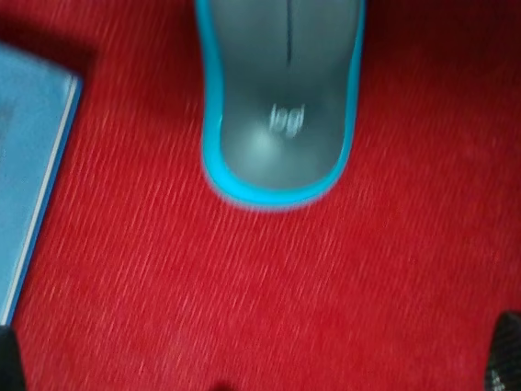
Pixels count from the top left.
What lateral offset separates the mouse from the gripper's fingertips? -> right 1.3 cm
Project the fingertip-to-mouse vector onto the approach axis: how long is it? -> 7.8 cm
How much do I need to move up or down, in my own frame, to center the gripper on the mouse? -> up 4.4 cm
